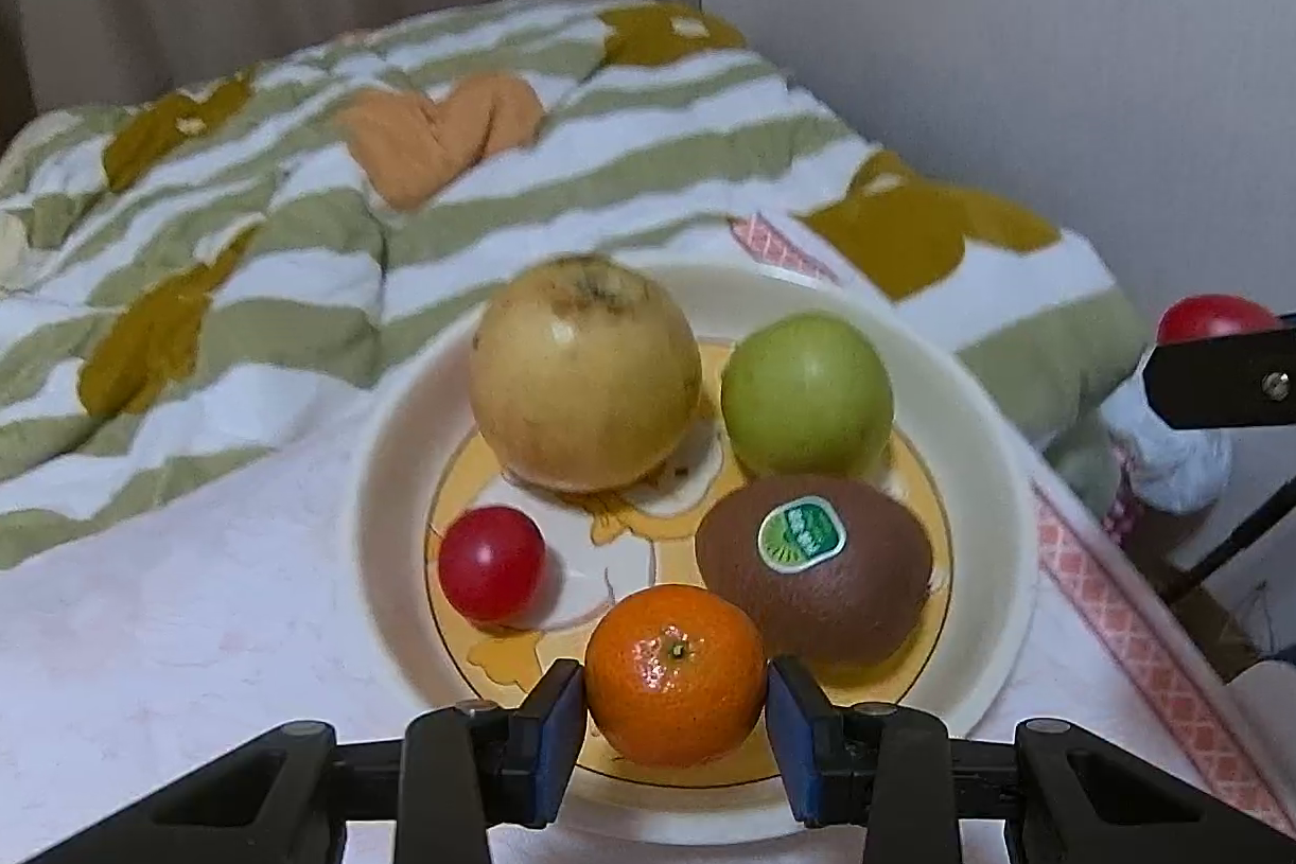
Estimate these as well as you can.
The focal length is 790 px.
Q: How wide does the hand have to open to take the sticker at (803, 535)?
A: 2.2 cm.
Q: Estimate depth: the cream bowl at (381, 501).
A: 22.1 cm.
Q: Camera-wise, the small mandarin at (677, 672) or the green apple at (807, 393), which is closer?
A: The small mandarin.
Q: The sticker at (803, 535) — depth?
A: 19.2 cm.
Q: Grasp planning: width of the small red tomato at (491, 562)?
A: 3.1 cm.
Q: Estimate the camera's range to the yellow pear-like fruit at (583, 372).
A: 21.1 cm.
